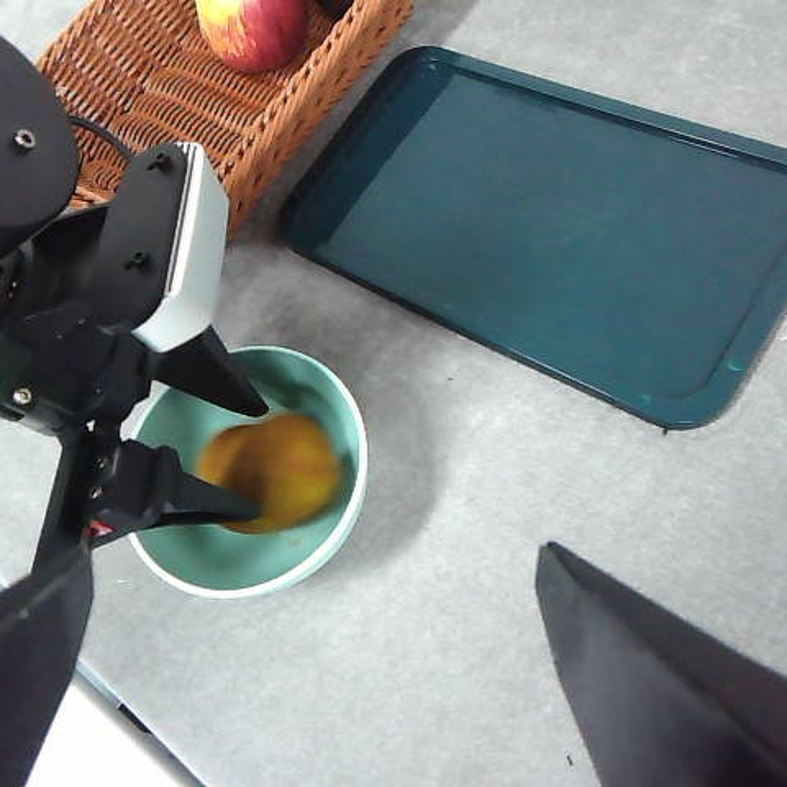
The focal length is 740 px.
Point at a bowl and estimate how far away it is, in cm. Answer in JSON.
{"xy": [209, 561], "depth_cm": 34.9}
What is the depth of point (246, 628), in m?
0.361
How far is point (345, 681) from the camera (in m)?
0.339
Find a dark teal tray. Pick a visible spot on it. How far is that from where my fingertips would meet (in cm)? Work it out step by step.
Where the fingertips would meet: at (320, 568), depth: about 12.3 cm
Dark teal tray: at (623, 246), depth: about 38.4 cm
Forward = object depth - fingertip depth = 38.4 - 12.3 = 26.1 cm
Right of the fingertips: about 15.9 cm
Down from the fingertips: about -10.4 cm
Distance = sqrt(forward^2 + right^2 + down^2) = sqrt(26.1^2 + 15.9^2 + (-10.4)^2) = 32.3 cm
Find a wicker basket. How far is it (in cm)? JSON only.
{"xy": [131, 66], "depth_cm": 51.6}
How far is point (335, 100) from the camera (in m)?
0.470
